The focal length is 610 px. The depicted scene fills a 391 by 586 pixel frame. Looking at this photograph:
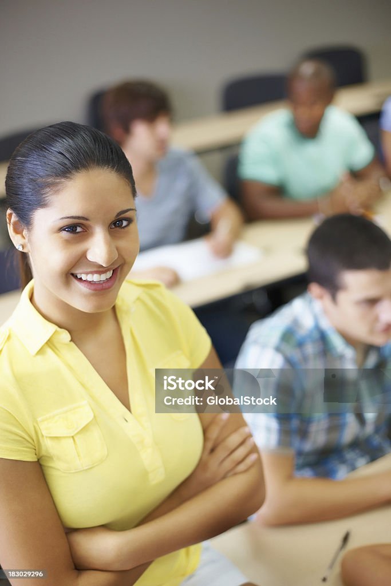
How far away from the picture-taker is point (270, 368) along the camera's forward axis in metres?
1.23

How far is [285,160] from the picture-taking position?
9.16ft

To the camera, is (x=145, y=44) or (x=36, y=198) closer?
(x=36, y=198)

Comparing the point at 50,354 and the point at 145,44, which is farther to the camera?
the point at 145,44

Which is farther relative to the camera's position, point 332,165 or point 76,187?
point 332,165

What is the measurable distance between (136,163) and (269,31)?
2.18 m

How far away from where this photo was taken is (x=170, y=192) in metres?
2.47

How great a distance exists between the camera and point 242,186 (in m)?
2.69

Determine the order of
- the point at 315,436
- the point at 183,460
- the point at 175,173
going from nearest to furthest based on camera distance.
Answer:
1. the point at 183,460
2. the point at 315,436
3. the point at 175,173

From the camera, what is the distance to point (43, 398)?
0.79 meters

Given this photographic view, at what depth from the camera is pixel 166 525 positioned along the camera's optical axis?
846 millimetres

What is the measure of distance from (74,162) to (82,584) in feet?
1.76

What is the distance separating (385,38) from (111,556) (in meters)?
3.60

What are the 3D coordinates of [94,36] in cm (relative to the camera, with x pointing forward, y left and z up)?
(369, 61, 155)

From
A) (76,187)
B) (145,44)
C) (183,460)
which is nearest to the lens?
(76,187)

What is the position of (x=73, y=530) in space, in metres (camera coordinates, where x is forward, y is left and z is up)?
(0.82, 0.16, -0.32)

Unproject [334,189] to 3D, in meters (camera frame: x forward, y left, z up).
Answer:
(2.68, -0.61, 0.45)

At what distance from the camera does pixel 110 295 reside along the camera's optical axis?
76cm

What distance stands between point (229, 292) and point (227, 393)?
101 centimetres

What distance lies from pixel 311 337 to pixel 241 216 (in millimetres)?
1328

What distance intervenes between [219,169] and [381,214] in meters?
0.92

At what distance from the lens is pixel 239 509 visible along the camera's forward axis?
3.02 ft

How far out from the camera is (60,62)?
363cm
